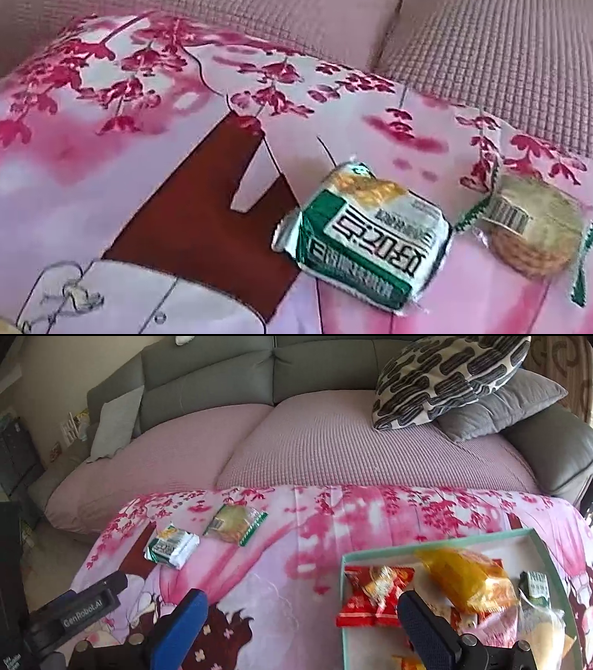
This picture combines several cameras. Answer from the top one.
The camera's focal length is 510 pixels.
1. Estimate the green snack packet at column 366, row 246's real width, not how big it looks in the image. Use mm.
~63mm
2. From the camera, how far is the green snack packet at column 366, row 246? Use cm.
~20.7cm
